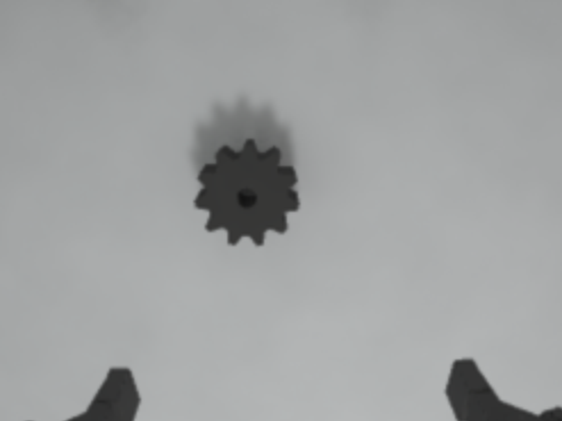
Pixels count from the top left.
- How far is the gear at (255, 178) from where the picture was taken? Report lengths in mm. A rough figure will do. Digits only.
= 186
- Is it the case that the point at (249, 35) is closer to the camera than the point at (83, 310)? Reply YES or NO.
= YES.
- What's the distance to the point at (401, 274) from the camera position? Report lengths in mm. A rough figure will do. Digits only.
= 225
